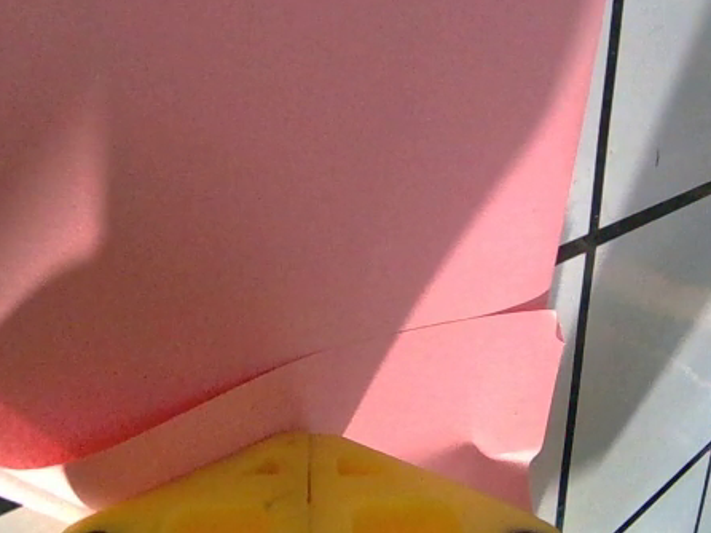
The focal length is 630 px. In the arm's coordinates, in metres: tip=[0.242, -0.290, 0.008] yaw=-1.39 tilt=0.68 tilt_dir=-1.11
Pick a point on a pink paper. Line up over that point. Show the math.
Pink paper: pixel (238, 109)
Spot straight below the gripper: (298, 463)
Gap right in the picture ≈ -0.009 m
Gap up in the picture ≈ 0.053 m
Picture right, in the arm's axes = (cos(yaw), sin(yaw)) = (cos(-1.39), sin(-1.39)) = (0.180, -0.984)
Picture up, in the arm's axes = (-sin(yaw), cos(yaw)) = (0.984, 0.180)
Move = gap right × picture right + gap up × picture up = -0.009 × (0.180, -0.984) + 0.053 × (0.984, 0.180) = (0.051, 0.018) m
Target = tip + move = (0.242, -0.290) + (0.051, 0.018) = (0.293, -0.272) m
Distance to move = √(0.051² + 0.018²) = 0.054 m
Lined up before moving (within 0.02 m)? 0.054 ≥ 0.02, so no
